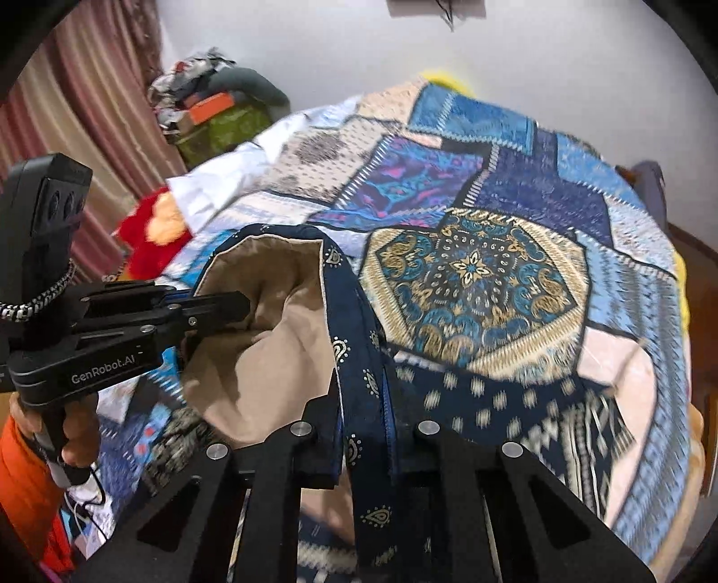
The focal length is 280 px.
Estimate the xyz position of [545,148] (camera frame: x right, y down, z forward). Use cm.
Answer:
(34.9, -29.3, 37.6)

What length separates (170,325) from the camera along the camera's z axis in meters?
0.121

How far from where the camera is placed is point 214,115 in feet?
3.366

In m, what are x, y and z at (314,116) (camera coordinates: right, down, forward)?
(-0.123, -0.485, 0.592)

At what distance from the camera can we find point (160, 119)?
1080 millimetres

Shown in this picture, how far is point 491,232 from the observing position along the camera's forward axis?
0.251 meters

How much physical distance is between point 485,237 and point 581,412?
0.602 feet

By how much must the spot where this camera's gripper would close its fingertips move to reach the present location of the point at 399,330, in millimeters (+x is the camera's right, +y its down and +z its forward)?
(33, -11, 120)

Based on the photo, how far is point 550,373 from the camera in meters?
0.185

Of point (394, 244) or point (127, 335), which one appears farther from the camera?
point (394, 244)

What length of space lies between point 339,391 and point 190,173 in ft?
2.259

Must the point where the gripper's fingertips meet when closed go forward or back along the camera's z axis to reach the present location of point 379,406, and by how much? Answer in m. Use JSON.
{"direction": "back", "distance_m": 0.043}

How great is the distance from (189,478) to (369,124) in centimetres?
61.0

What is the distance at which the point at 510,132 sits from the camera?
0.405 m

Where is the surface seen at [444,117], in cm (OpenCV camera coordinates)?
(16.9, -38.2, 45.7)

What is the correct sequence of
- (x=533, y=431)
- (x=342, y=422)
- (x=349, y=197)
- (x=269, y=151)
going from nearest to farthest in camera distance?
(x=342, y=422), (x=533, y=431), (x=349, y=197), (x=269, y=151)

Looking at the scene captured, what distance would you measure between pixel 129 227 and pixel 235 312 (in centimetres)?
59.0

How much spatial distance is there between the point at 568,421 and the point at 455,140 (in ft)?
1.645

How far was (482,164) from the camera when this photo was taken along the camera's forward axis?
406 millimetres

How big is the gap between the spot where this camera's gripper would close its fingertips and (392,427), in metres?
0.052

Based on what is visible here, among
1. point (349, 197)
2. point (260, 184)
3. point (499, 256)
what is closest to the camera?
point (499, 256)

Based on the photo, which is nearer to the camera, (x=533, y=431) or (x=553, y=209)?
(x=533, y=431)

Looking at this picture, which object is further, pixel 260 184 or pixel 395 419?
pixel 260 184

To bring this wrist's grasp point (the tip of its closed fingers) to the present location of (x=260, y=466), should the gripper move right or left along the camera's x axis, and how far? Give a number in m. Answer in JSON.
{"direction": "left", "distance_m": 0.027}

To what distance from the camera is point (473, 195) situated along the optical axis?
0.309 metres

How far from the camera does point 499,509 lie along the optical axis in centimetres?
5.0
